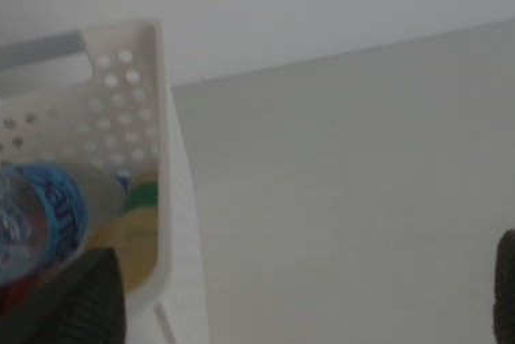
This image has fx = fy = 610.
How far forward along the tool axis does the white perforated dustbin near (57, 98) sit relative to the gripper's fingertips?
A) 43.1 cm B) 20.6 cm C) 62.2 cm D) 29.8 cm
D)
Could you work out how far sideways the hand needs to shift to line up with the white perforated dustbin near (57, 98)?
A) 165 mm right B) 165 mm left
B)
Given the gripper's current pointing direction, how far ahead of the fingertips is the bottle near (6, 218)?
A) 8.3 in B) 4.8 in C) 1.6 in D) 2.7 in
A)
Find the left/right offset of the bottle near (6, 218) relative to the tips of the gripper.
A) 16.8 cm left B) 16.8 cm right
A)
